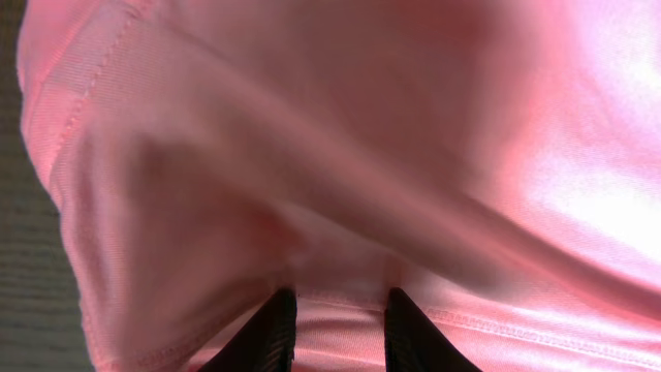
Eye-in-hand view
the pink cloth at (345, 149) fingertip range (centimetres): 4.4
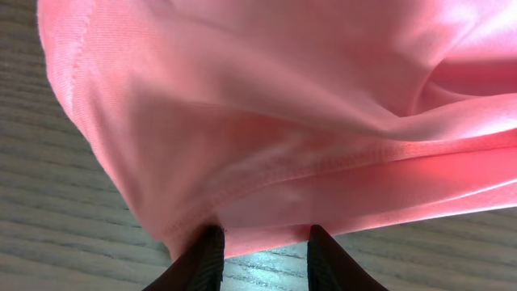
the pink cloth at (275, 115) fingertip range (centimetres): 4.5
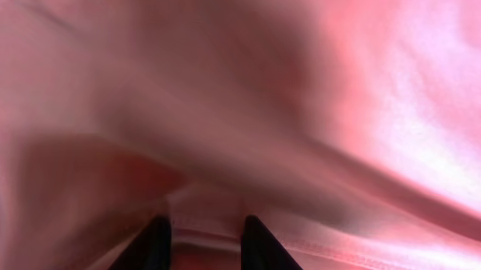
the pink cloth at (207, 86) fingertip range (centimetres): 4.5
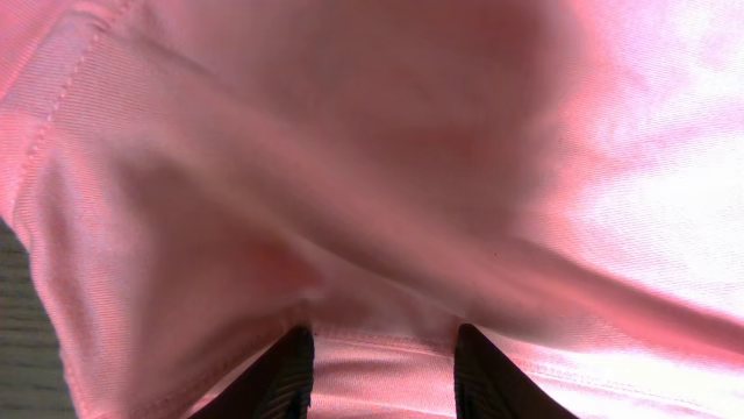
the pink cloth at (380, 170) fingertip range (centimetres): 4.4
